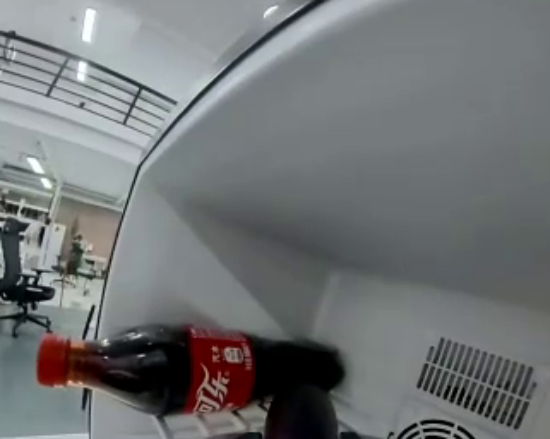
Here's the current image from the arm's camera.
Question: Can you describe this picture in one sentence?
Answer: A bottle of dark soda with a red cap and label lies on its side inside a white compartment with vents, with an office-like room visible to the left.

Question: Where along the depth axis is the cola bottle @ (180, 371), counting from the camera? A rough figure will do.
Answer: Approximately 127 mm.

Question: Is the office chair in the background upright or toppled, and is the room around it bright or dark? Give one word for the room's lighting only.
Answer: Bright

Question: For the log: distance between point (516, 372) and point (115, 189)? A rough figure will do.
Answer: Somewhere around 5491 mm.

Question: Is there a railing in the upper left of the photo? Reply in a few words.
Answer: Yes, there is a railing.

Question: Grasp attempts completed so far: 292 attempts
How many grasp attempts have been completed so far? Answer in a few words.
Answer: 292 attempts

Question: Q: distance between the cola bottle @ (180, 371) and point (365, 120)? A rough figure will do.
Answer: Straight line: 147 mm.

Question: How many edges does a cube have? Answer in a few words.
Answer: 12 edges

